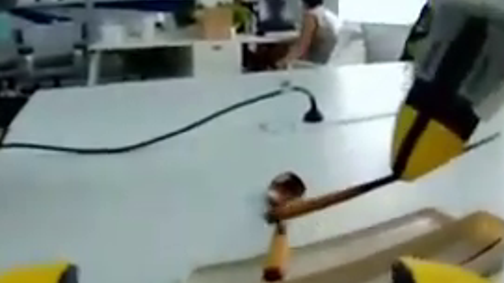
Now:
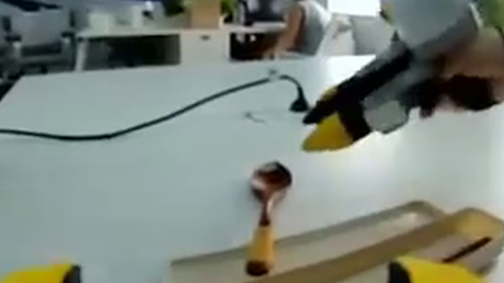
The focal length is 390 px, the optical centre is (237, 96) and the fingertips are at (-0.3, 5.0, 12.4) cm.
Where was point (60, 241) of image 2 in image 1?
[82, 251]
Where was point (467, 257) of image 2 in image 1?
[477, 260]
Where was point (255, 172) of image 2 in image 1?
[271, 182]
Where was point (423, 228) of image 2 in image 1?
[433, 232]
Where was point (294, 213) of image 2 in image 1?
[308, 221]
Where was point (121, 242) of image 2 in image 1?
[141, 251]
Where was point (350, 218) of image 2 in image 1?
[364, 226]
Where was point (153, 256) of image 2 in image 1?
[172, 262]
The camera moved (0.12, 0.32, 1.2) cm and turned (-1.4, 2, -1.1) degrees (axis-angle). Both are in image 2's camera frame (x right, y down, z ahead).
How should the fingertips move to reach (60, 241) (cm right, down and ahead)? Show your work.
Match in image 1: (82, 251)
Lens distortion: too large to triangulate
Estimated depth ≈ 26.7 cm
Right of the camera ≈ -13.9 cm
Down from the camera ≈ 11.3 cm
From the fingertips = (right, down, depth) - fingertips = (-13.9, 11.3, 26.7) - (-0.3, 5.0, 12.4) = (-13.6, 6.3, 14.3) cm
Would the fingertips close on that exact spot? no
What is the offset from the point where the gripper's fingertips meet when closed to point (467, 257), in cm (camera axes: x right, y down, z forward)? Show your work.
Match in image 1: (477, 260)
Lens distortion: too large to triangulate
Estimated depth ≈ 22.1 cm
Right of the camera ≈ 16.1 cm
Down from the camera ≈ 11.3 cm
From the fingertips = (right, down, depth) - fingertips = (16.1, 11.3, 22.1) - (-0.3, 5.0, 12.4) = (16.4, 6.3, 9.7) cm
Would the fingertips close on that exact spot? no
